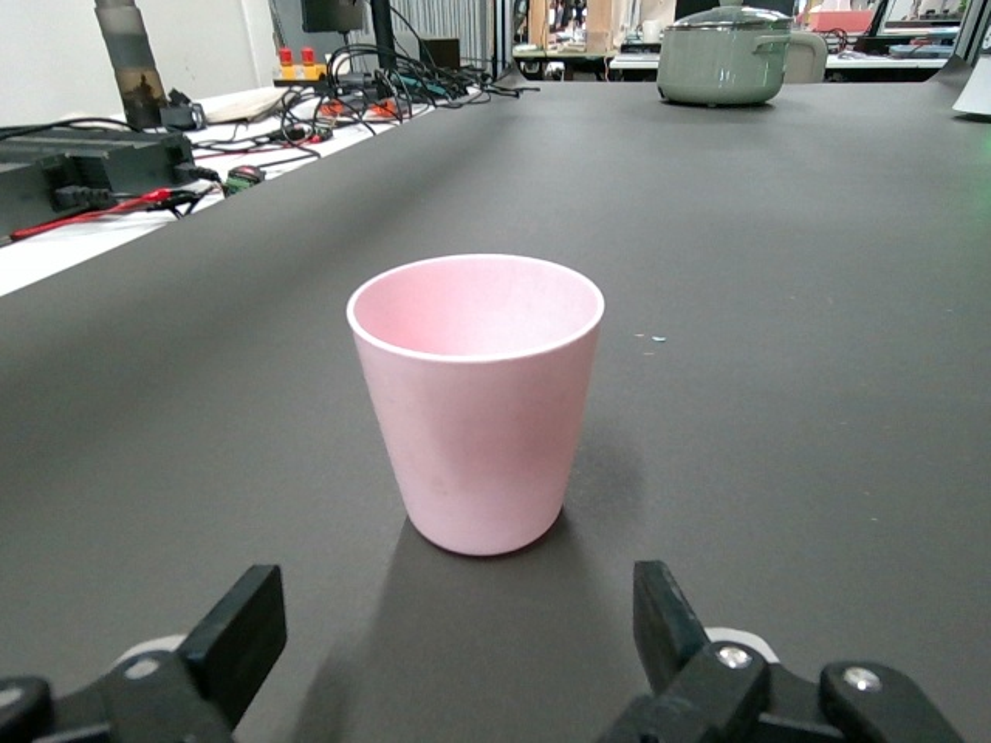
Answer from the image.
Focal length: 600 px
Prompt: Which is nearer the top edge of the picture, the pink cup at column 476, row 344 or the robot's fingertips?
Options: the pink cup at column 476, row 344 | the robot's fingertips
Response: the pink cup at column 476, row 344

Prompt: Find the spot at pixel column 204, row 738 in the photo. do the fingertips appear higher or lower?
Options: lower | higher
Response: higher

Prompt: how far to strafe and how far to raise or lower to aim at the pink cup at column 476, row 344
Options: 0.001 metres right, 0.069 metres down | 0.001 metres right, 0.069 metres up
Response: 0.001 metres right, 0.069 metres up

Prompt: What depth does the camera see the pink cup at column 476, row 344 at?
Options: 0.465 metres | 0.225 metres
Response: 0.225 metres

